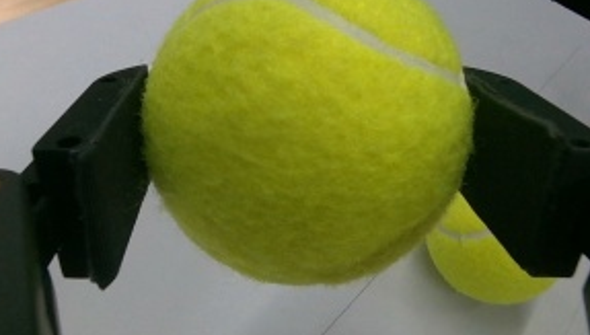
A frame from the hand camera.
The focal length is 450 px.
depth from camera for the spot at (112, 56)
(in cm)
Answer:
30.6 centimeters
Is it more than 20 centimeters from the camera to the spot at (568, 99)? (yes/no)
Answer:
Yes
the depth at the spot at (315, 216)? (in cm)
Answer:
8.2 centimeters
